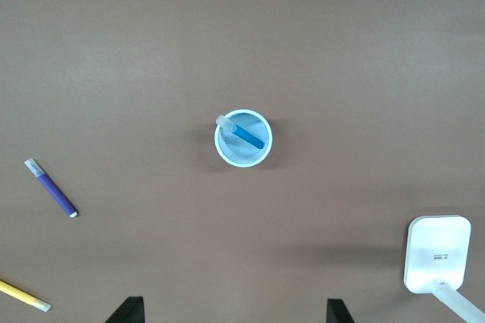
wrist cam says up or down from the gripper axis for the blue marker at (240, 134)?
up
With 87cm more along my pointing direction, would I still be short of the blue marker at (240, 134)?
No.
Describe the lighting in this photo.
Fairly even, with soft shadows.
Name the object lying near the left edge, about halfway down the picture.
It is a purple-blue marker with a pale cap.
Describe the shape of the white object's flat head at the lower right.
It is a rectangle with rounded corners.
